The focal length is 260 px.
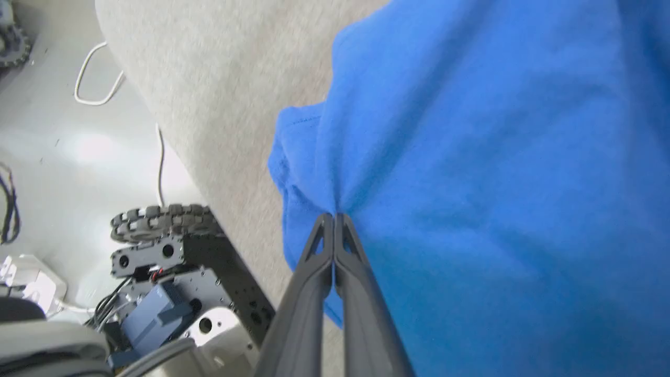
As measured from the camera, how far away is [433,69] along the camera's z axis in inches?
4.91

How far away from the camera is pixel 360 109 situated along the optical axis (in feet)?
0.454

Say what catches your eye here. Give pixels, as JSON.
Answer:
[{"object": "garment", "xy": [471, 156]}, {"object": "white cable", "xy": [96, 103]}]

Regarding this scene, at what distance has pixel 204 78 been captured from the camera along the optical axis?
21.6cm

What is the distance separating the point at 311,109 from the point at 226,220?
0.106 metres

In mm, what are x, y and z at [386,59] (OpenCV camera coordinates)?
(28, -67, 135)

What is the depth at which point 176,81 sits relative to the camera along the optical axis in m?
0.227

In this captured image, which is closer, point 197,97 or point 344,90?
point 344,90

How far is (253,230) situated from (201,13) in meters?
0.194

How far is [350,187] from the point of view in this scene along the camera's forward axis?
13.5 cm

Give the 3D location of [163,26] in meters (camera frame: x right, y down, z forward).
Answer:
(-0.160, -0.153, 0.239)

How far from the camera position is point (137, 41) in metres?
0.262

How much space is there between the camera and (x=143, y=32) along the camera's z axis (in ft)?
0.856

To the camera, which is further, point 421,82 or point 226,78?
point 226,78

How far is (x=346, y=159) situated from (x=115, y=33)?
33.8cm

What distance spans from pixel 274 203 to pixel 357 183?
82mm

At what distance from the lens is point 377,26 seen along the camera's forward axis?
13.9 cm
